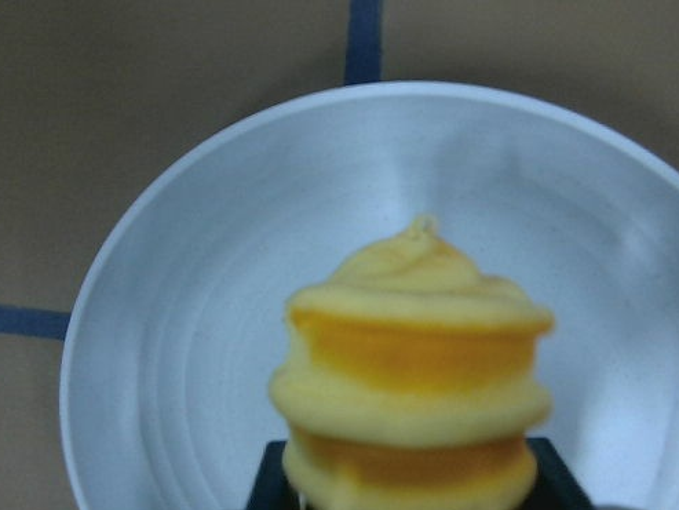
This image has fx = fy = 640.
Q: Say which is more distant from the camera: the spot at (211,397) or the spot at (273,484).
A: the spot at (211,397)
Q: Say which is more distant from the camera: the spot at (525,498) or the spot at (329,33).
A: the spot at (329,33)
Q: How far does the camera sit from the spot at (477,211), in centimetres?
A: about 18.4 cm
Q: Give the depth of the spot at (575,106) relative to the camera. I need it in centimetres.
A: about 17.5 cm
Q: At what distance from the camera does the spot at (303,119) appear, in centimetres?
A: about 17.0 cm
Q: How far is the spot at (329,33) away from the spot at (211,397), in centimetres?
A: about 11.9 cm
